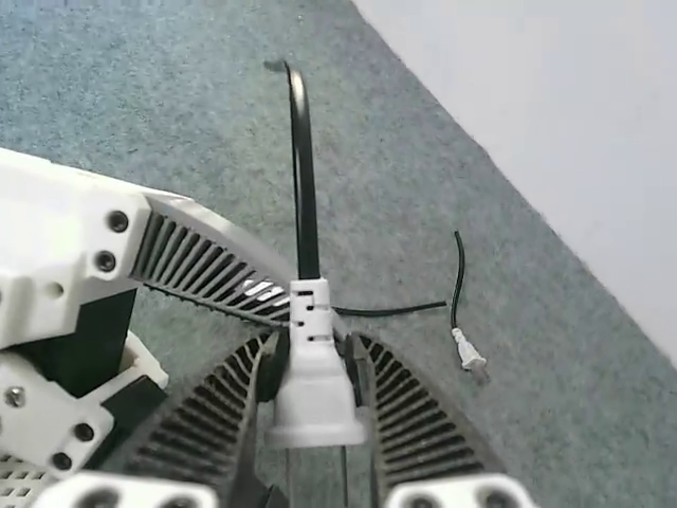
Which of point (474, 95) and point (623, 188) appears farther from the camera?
point (474, 95)

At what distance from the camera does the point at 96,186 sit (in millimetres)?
109

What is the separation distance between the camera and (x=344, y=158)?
1.733 ft

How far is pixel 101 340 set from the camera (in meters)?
0.130

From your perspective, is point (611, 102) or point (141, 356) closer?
point (141, 356)

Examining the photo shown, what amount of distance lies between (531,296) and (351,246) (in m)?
0.195

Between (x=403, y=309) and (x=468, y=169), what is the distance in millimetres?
224

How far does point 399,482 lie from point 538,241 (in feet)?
1.677

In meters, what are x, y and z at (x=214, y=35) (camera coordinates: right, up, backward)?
(-0.164, 0.265, -0.580)

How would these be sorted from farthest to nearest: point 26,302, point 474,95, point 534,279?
point 474,95 > point 534,279 > point 26,302

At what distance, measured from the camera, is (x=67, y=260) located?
0.108 metres

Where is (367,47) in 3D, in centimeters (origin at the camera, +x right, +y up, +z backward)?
(2.5, 28.5, -65.6)

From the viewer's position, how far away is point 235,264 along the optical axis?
0.117m

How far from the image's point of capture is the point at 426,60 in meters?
0.644

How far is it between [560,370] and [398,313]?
16.5 cm

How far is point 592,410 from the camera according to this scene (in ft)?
1.446

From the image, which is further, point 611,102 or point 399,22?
point 399,22

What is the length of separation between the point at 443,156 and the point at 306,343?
50.0 centimetres

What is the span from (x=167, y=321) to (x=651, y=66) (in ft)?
1.590

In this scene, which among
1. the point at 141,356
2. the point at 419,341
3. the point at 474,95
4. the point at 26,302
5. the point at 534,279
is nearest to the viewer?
the point at 26,302

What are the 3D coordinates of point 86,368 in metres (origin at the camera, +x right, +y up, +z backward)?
(-0.070, -0.031, -0.128)

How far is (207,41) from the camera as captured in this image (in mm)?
571

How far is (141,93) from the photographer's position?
0.499 metres
